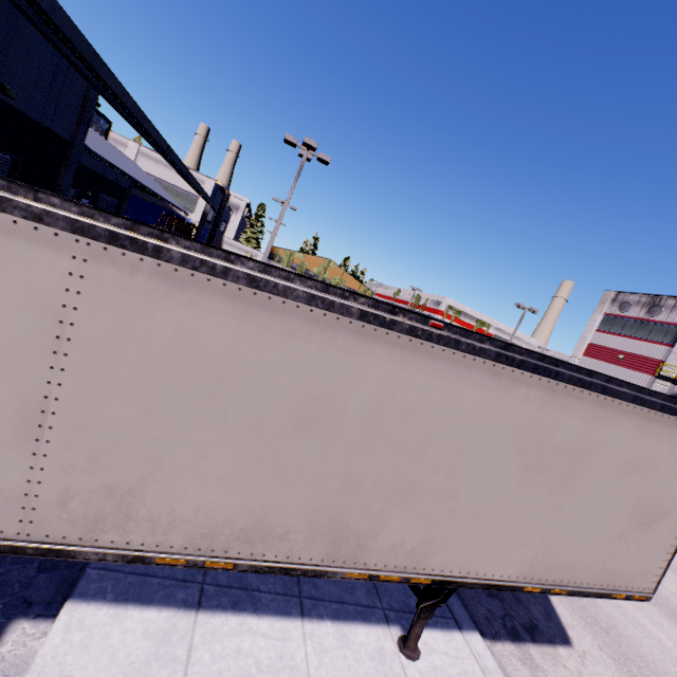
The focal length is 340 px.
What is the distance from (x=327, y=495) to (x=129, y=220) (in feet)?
9.48

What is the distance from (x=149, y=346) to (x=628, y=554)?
6325 millimetres

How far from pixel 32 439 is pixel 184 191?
1640 inches

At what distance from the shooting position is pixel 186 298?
262 centimetres

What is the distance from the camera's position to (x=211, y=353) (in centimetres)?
275

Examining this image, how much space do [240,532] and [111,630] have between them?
5.18 ft

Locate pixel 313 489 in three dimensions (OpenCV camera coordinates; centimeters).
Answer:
(-24, 144, 324)

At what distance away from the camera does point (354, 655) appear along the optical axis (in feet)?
13.0

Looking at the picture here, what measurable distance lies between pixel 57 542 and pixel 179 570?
1.72 m

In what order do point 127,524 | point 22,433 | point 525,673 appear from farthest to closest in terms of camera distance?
point 525,673 > point 127,524 > point 22,433

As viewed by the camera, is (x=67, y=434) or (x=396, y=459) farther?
(x=396, y=459)

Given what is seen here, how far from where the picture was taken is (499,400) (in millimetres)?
3494

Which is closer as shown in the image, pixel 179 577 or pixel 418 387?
pixel 418 387

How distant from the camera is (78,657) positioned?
9.66ft

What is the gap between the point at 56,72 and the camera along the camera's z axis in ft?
40.7

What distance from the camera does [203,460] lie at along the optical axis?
2.94m

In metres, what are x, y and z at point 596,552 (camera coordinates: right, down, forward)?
(3.31, 2.75, 4.35)

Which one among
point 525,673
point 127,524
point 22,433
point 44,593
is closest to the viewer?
point 22,433

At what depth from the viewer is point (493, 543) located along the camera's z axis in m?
3.92

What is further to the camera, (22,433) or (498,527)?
(498,527)

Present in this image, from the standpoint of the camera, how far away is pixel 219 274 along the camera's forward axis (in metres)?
2.62

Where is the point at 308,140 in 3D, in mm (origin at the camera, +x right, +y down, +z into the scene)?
(-1397, -9192, 15688)

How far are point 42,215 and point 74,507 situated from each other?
89.7 inches
